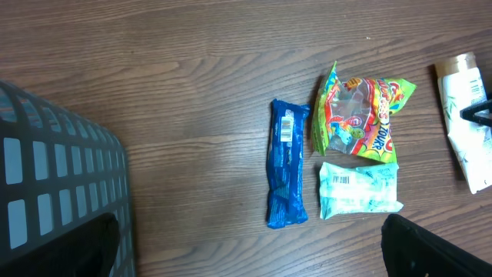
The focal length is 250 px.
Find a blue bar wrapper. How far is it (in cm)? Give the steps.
Location: (287, 214)
Endpoints: (287, 224), (288, 103)
Apparent size = √((288 − 287)² + (224 − 103)²) = 121 px
Physical size ≈ 17.6 cm
Distance from the camera = focal length × physical size ÷ apparent size = 250 × 17.6 ÷ 121 = 36.4 cm
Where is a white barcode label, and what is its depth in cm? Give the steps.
Location: (286, 120)
Endpoints: (286, 142), (287, 116)
Apparent size = √((287 − 286)² + (142 − 116)²) = 26 px
Physical size ≈ 3.7 cm
Distance from the camera = focal length × physical size ÷ apparent size = 250 × 3.7 ÷ 26 = 35.6 cm
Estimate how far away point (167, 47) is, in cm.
38.9
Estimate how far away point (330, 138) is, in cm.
37.7
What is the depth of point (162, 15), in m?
0.391
